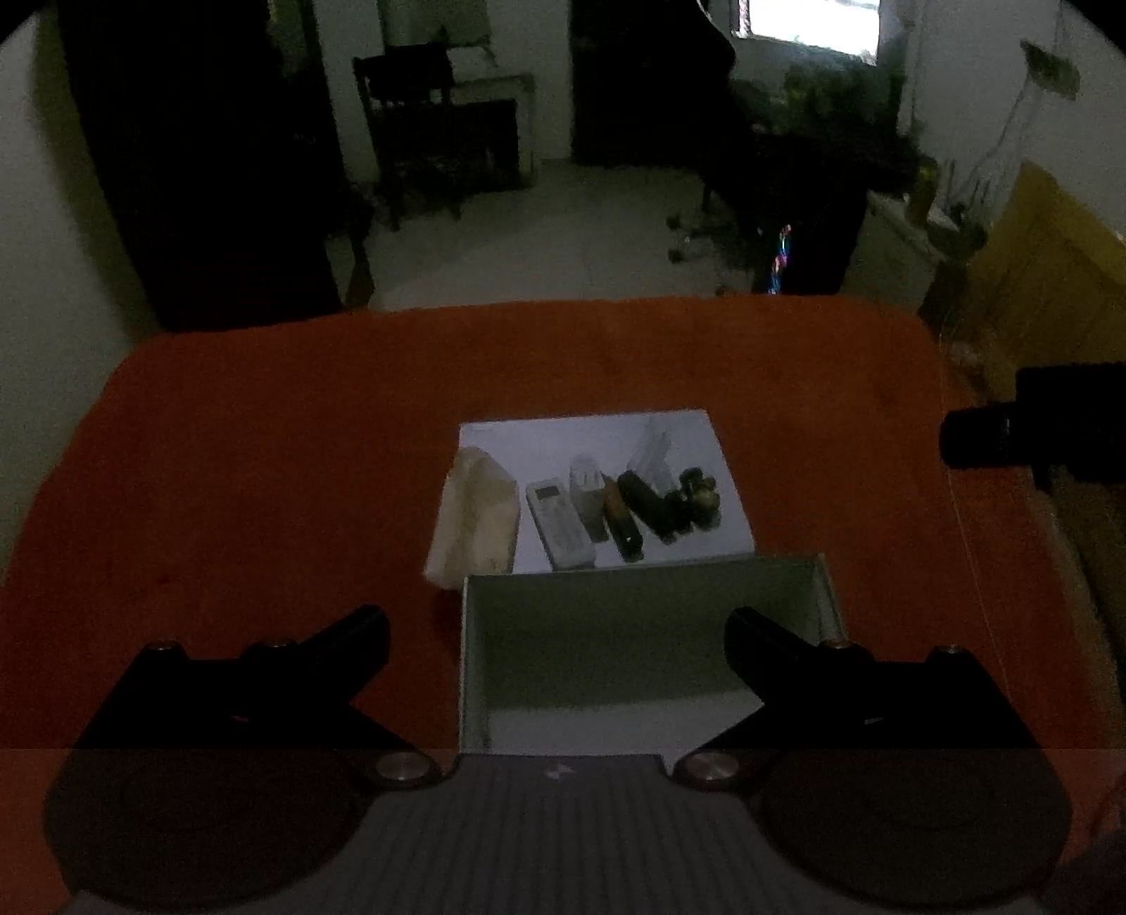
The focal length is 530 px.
Point to a black cylinder, then give the depth in cm.
<647, 507>, 60.6 centimetres
Find an orange tablecloth and give the pixel.
<282, 450>
Quick check: width of the crumpled pale bag? Answer in a sentence.
The span of the crumpled pale bag from edge to edge is 8.8 centimetres.
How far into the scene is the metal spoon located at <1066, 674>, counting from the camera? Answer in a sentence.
I don't see the metal spoon anywhere in the frame.
Find the white paper sheet. Give the pixel, then the depth in cm.
<555, 436>, 69.4 centimetres
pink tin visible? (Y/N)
N
